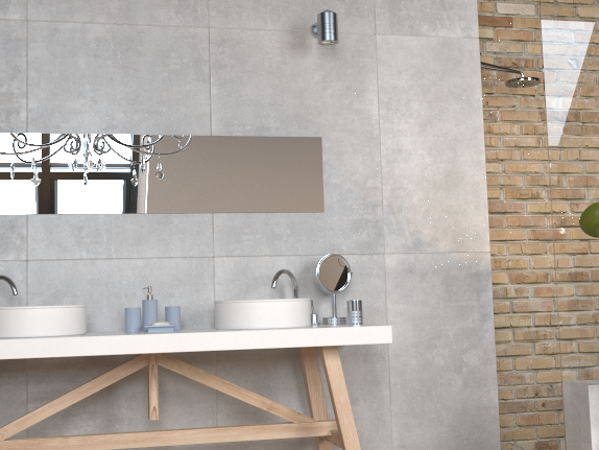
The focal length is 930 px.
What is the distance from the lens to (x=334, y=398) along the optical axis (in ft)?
13.2

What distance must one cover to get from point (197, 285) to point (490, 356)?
155 centimetres

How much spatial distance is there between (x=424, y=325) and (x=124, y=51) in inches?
78.8

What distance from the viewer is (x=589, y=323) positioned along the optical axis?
4.20 meters

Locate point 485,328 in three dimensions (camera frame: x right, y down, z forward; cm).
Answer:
(95, 53, 476)

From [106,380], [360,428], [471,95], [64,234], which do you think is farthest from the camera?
[471,95]

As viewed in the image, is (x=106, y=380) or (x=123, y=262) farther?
(x=123, y=262)

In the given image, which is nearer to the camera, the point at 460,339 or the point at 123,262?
the point at 123,262

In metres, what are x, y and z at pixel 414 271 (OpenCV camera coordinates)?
(0.58, 0.24, 4.69)

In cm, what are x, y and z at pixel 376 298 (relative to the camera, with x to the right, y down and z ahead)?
(38, 36, 463)

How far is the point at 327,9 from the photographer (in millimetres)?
4490

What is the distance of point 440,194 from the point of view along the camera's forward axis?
15.6 feet

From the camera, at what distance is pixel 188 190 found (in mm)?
4430

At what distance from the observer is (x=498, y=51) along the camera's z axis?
17.7ft

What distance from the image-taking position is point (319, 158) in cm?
461

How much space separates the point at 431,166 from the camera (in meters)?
4.76

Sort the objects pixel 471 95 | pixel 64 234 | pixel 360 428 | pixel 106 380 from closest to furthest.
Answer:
1. pixel 106 380
2. pixel 64 234
3. pixel 360 428
4. pixel 471 95

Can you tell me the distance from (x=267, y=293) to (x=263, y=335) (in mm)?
613

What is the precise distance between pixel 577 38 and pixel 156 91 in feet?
6.57

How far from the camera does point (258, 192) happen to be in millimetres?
4516

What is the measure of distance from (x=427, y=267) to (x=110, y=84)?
1.82m

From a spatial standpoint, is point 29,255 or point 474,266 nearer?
point 29,255

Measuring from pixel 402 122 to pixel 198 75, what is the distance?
1.07 metres
